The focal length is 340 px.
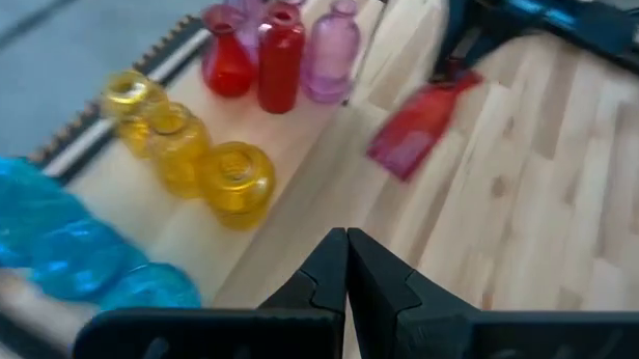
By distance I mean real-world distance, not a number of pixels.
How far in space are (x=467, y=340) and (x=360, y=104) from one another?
0.50 meters

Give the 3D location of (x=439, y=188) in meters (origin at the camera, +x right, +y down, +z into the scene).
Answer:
(0.170, 0.013, 0.477)

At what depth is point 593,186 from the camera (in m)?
0.52

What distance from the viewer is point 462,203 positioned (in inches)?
18.59

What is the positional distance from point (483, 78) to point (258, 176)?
0.49m

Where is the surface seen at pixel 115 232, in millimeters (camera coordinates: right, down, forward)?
(-162, 43, 264)

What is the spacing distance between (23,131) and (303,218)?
144.5cm

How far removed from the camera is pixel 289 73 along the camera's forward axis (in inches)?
14.86

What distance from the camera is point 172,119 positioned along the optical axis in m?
0.29

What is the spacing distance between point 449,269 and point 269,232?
23.5 cm

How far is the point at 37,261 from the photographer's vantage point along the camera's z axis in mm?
230

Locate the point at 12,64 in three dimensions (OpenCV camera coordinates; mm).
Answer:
(-1289, -482, 1402)

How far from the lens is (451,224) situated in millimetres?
456

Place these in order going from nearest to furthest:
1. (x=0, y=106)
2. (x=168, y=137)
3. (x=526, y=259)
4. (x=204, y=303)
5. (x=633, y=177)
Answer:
(x=168, y=137) < (x=204, y=303) < (x=526, y=259) < (x=633, y=177) < (x=0, y=106)

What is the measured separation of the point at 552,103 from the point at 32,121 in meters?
1.71

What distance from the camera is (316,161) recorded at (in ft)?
1.52

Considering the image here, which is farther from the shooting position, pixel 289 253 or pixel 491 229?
pixel 491 229

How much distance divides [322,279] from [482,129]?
545 millimetres

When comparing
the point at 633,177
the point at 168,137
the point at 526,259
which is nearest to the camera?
the point at 168,137

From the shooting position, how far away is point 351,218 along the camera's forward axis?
0.44m

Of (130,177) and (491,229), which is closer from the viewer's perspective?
(130,177)

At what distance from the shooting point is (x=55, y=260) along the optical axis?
0.747 feet

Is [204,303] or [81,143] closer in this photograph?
[204,303]
